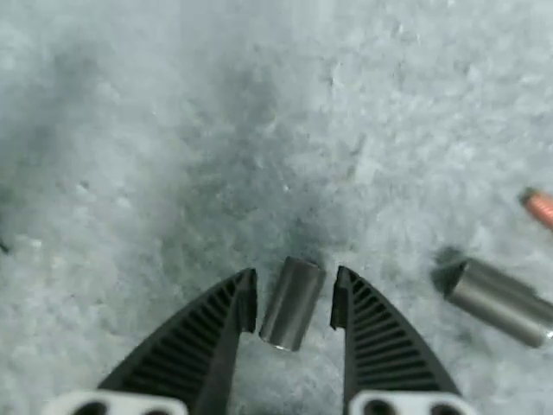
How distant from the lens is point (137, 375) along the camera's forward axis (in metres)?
0.080

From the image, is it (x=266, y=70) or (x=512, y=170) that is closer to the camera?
(x=512, y=170)

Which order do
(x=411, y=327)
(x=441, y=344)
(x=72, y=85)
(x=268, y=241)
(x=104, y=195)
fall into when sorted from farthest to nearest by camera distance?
(x=72, y=85)
(x=104, y=195)
(x=268, y=241)
(x=441, y=344)
(x=411, y=327)

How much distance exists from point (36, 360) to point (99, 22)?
0.591 feet

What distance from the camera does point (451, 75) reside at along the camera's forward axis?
0.571 feet

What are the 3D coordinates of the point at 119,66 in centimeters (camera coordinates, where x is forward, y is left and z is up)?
(21.0, 9.0, 7.6)

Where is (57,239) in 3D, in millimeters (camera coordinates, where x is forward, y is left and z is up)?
(191, 112, -16)

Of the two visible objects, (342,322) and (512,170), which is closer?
(342,322)

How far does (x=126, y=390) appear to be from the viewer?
2.95 inches

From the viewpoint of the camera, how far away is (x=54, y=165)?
0.662 ft

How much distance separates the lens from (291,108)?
185mm

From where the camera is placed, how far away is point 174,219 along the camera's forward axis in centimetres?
18.2

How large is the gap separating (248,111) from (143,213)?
0.070m

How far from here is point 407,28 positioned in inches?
7.25

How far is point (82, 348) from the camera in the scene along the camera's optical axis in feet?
0.573

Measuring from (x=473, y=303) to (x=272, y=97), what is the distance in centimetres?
12.4

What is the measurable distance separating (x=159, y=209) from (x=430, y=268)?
123mm
